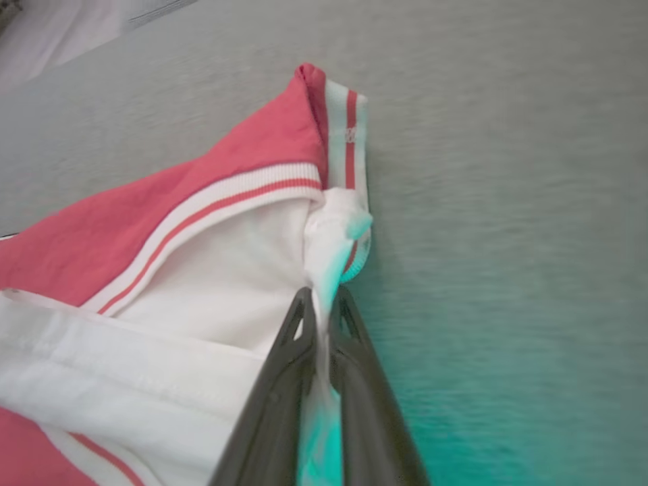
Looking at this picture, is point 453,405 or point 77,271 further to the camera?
point 77,271

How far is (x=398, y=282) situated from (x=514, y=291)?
38 millimetres

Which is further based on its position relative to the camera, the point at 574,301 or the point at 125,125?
the point at 125,125

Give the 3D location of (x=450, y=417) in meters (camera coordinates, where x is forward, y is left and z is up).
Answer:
(0.100, -0.040, -0.055)

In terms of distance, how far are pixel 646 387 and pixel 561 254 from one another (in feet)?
0.149

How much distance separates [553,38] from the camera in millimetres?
156

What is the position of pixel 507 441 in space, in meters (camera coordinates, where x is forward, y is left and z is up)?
(0.094, -0.055, -0.059)

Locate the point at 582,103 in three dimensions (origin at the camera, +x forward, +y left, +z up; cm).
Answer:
(13.6, -10.3, 5.6)

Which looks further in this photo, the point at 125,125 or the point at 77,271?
the point at 125,125

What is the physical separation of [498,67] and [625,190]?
3.02 inches

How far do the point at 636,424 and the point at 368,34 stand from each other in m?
0.206

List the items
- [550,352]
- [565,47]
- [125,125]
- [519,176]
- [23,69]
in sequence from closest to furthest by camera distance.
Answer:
[550,352] < [519,176] < [565,47] < [125,125] < [23,69]

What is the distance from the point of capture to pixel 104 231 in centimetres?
16.8

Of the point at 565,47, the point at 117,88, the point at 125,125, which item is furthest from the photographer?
the point at 117,88

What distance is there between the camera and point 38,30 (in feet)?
5.795

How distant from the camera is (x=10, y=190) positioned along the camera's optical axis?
0.715 ft

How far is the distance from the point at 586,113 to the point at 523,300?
0.083 m

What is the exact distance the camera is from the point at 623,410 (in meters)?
0.091

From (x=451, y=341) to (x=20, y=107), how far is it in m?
0.394

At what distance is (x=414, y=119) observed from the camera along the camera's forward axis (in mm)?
153

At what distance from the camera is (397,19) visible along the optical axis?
0.628 feet

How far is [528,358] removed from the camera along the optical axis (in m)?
0.102

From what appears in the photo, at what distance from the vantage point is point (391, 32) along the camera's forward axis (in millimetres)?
187
